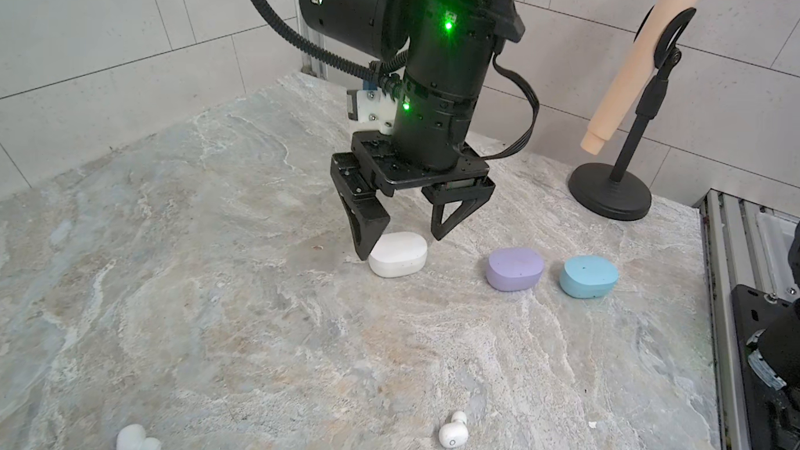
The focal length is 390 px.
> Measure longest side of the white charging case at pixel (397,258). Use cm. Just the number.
5.9
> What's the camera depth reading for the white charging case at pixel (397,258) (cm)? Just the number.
38.6
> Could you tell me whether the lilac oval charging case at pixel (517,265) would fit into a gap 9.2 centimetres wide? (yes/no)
Yes
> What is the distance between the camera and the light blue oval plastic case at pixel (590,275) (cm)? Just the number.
40.1
